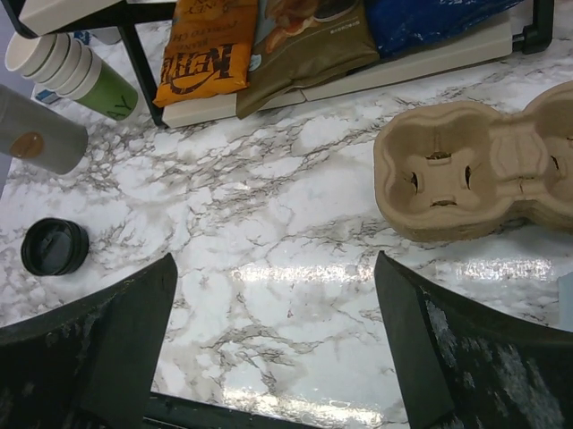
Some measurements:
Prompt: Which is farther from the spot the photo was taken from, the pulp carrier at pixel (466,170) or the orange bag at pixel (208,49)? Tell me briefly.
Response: That would be the orange bag.

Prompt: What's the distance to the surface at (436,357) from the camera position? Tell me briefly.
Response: Around 8.7 centimetres.

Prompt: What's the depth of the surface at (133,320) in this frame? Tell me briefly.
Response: Around 10.7 centimetres.

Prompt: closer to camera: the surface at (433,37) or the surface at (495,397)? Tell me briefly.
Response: The surface at (495,397) is in front.

